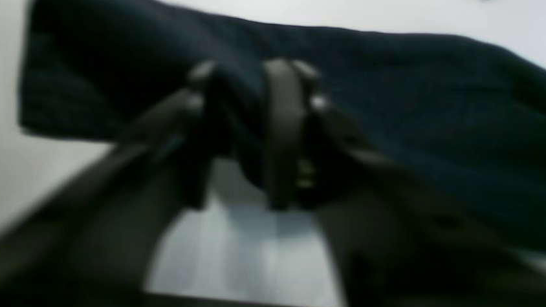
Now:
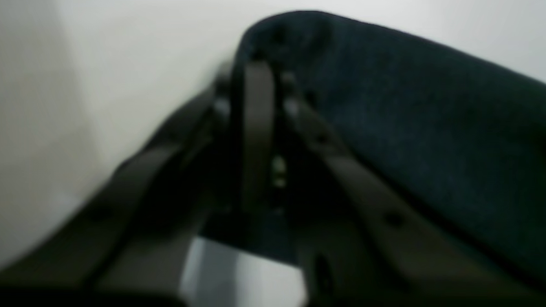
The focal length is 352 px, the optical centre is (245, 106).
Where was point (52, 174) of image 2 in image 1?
out of view
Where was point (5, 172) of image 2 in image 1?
out of view
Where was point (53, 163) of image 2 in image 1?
out of view
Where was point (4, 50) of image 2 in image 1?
out of view
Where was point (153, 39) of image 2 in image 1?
out of view
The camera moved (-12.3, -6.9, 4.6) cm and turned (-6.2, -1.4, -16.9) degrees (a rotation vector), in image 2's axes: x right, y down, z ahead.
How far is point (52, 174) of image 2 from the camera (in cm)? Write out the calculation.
Match in image 1: out of view, so can't triangulate
Estimated depth: about 12.5 cm
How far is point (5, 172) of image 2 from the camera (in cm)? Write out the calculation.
Match in image 1: out of view, so can't triangulate
Estimated depth: about 12.5 cm
